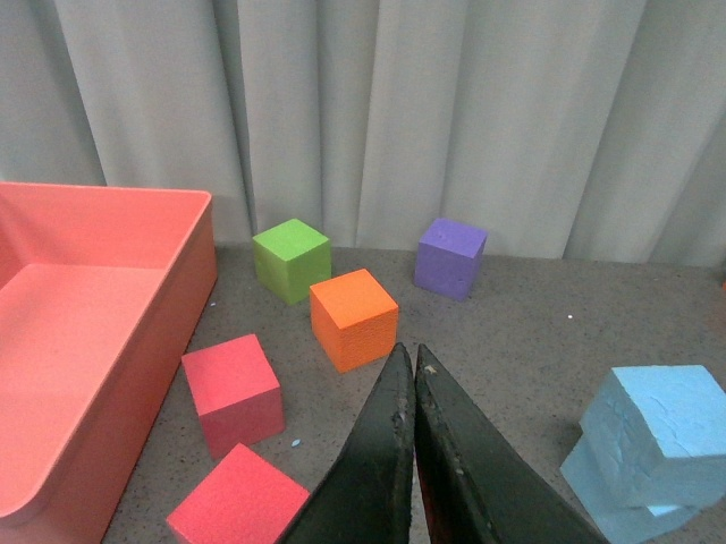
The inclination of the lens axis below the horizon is 36°.
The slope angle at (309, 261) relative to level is 87°.
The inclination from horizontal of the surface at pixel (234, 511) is 1°.
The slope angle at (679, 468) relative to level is 88°.
